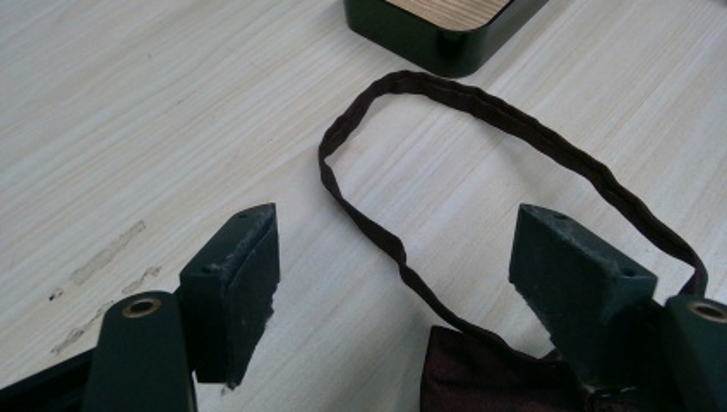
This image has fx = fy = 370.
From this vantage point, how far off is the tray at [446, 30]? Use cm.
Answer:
about 18.3 centimeters
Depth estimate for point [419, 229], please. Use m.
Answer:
about 0.165 meters
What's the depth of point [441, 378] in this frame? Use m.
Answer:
about 0.133 meters
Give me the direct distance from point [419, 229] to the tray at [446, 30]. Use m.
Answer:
about 0.100 meters
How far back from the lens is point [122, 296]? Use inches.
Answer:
about 6.3 inches
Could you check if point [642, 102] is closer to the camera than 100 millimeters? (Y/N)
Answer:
N
